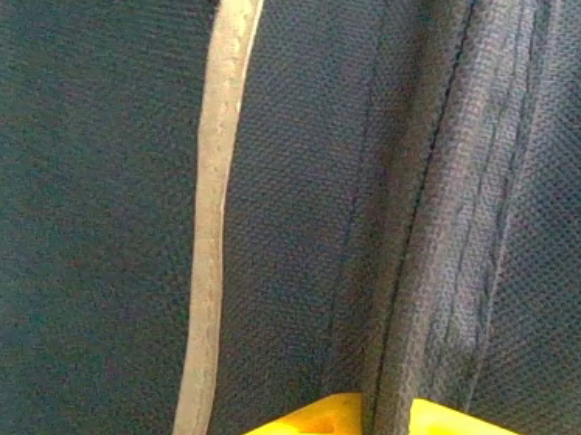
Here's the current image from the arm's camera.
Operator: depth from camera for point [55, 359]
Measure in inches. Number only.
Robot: 5.7
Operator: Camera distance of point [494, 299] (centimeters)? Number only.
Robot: 9.8
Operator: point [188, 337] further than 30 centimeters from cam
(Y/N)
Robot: N
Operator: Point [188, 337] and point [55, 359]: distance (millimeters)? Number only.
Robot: 42
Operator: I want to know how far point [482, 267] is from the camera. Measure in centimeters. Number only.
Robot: 9.7
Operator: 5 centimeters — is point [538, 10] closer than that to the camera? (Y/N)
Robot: N
